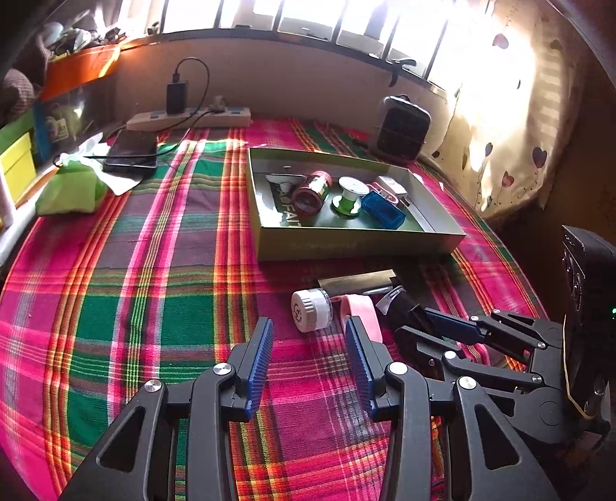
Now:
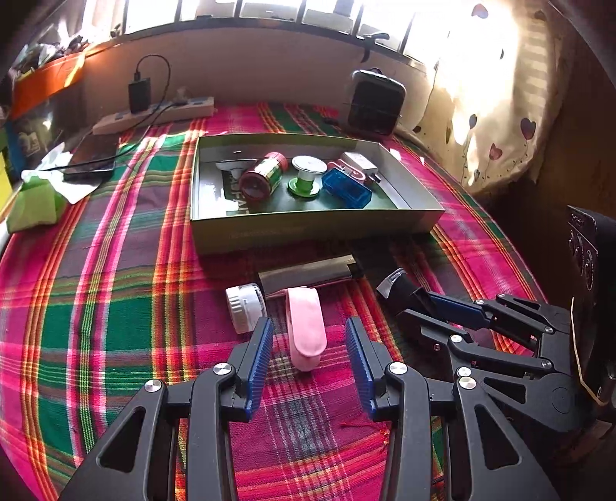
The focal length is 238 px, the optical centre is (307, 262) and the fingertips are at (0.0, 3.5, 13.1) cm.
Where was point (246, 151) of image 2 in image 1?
[295, 167]
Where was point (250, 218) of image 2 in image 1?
[308, 231]
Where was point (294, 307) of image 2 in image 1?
[353, 311]
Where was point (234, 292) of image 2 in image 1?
[305, 294]
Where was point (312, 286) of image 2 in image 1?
[363, 294]
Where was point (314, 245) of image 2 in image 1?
[358, 259]
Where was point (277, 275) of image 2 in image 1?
[333, 283]
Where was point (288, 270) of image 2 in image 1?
[342, 279]
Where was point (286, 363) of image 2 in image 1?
[343, 360]
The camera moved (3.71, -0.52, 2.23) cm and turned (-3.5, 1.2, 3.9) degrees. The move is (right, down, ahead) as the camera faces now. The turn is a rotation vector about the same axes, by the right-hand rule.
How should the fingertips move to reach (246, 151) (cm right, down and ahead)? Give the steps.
Same point in image 1: (295, 167)
Lens distortion: too large to triangulate
Depth by eye ≈ 24.9 cm
Right of the camera ≈ -7.0 cm
Down from the camera ≈ -12.8 cm
From the fingertips = (right, down, depth) - fingertips = (-7.0, -12.8, 24.9) - (0.0, 3.5, 13.1) = (-7.0, -16.3, 11.8) cm
Between the fingers? no
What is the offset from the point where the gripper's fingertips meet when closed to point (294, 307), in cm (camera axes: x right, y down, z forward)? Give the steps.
Same point in image 1: (353, 311)
Lens distortion: small
Without the rotation = (353, 311) rotated by (3.5, -1.2, -3.9) degrees = (350, 293)
Disparity in x = 350 - 294 = 56 px
Pixels from centre = 350 - 307 = 43 px
Depth = (focal length * move right - pixels from centre * move ahead) / disparity = (238 * 3.71 - 43 * 2.23) / 56 = (882.98 - 95.89) / 56 = 787.09 / 56 = 14.1 cm
Right of the camera = (x - centre x) * depth / focal length = (294 - 307) * 14.1 / 238 = -0.8 cm
Down from the camera = (y - centre y) * depth / focal length = (307 - 262) * 14.1 / 238 = 2.7 cm
From the fingertips = (right, down, depth) - fingertips = (-0.8, 2.7, 14.1) - (0.0, 3.5, 13.1) = (-0.8, -0.8, 1.0) cm
Between the fingers? maybe
